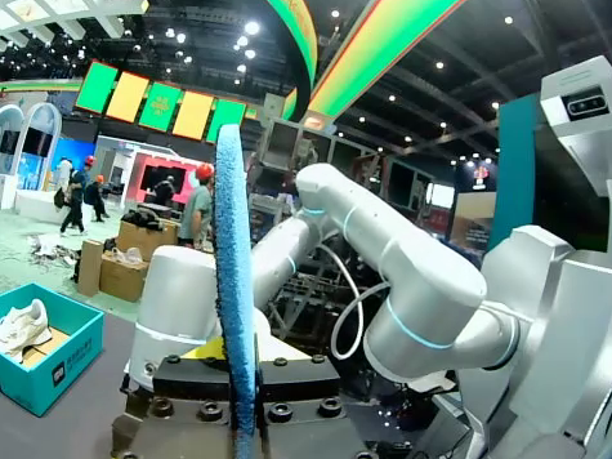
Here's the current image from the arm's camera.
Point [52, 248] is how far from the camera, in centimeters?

It's 251.4 cm away.

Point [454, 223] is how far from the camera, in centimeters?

I'd estimate 655.2 cm.

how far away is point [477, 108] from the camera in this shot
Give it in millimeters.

Depth: 5053 mm.

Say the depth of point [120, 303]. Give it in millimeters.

Close to 2307 mm.

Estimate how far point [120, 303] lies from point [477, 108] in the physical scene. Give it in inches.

Looks like 298.1 in.

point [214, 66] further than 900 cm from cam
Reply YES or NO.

NO

